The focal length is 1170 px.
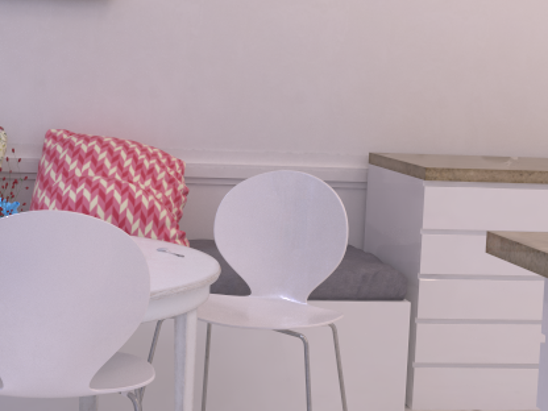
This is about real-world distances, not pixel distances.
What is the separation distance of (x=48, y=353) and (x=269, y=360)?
5.18ft

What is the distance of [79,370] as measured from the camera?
250cm

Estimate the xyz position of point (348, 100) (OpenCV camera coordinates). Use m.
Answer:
(0.29, -0.42, 4.67)

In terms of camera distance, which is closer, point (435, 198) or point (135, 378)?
point (135, 378)

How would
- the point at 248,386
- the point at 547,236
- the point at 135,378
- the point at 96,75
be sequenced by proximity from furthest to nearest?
1. the point at 96,75
2. the point at 248,386
3. the point at 135,378
4. the point at 547,236

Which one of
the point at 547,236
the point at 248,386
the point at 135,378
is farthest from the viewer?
the point at 248,386

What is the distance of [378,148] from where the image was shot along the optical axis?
473cm

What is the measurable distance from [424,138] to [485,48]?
0.44 meters

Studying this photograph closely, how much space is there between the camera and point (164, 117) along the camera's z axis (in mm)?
4522

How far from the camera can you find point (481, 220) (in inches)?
162

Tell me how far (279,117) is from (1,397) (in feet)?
5.18

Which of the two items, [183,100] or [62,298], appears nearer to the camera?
[62,298]

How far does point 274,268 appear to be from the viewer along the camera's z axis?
366cm

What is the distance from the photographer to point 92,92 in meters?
4.45

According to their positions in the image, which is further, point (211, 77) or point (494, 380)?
point (211, 77)

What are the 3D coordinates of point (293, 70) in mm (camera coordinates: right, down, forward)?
(74, -533, 4610)

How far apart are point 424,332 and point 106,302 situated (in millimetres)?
1865

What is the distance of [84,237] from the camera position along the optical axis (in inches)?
95.6

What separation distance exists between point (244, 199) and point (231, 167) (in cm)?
92

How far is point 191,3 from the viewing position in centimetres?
449

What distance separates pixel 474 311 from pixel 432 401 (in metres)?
0.34

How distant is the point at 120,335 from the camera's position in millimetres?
2531

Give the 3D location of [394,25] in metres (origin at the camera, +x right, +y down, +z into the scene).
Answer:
(0.48, -0.72, 4.68)
